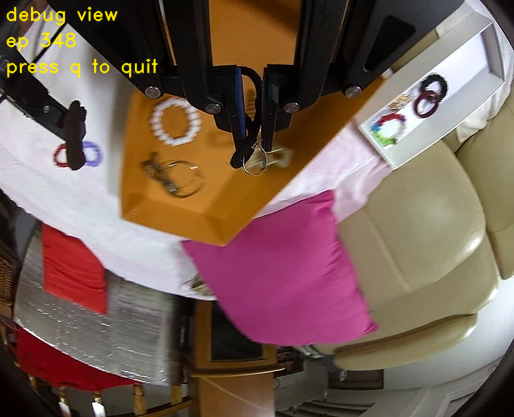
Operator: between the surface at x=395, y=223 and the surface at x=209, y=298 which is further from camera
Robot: The surface at x=209, y=298
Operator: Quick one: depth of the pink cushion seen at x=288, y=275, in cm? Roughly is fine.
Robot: 33 centimeters
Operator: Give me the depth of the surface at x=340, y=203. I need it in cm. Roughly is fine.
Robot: 36 centimeters
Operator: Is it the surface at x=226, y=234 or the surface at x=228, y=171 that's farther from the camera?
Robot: The surface at x=226, y=234
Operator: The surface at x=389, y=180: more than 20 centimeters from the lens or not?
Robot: Yes
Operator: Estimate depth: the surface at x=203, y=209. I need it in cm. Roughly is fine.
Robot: 36 centimeters
